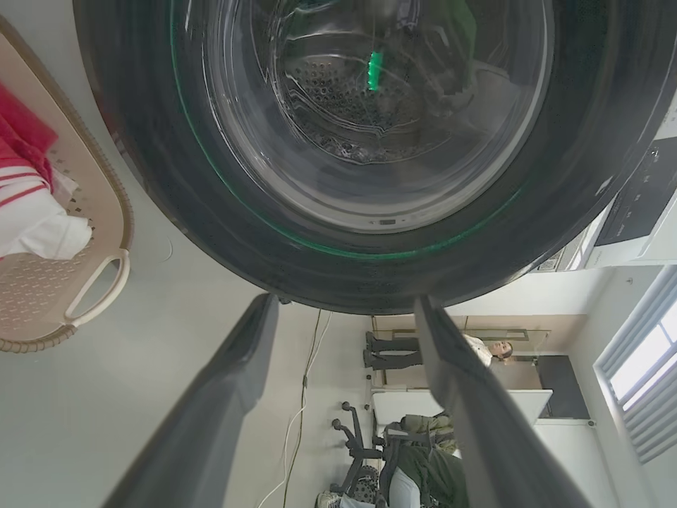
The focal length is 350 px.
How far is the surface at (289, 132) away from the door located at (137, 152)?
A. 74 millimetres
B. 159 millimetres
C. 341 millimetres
B
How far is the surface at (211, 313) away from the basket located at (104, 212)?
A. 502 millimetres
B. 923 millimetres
A
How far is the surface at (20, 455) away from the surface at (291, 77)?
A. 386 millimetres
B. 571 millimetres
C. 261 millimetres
B
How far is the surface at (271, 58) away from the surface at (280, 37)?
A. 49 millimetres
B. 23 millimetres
B
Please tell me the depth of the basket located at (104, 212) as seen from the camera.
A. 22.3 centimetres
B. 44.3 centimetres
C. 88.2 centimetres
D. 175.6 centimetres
B
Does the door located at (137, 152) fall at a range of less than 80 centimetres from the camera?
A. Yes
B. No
A
